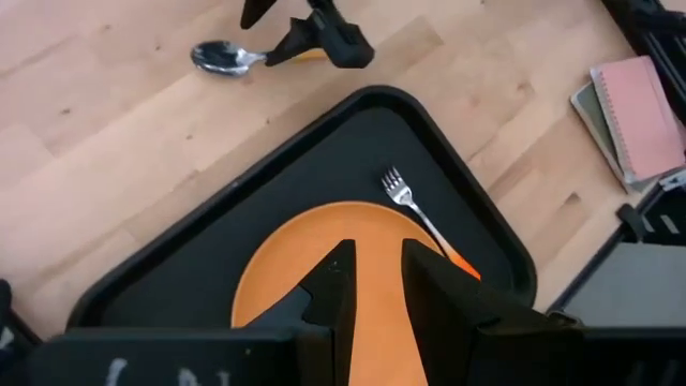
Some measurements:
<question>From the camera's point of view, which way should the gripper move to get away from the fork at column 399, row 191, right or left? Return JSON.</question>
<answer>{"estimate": "left"}</answer>
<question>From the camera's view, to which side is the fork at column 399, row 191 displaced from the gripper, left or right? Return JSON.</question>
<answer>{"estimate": "right"}</answer>
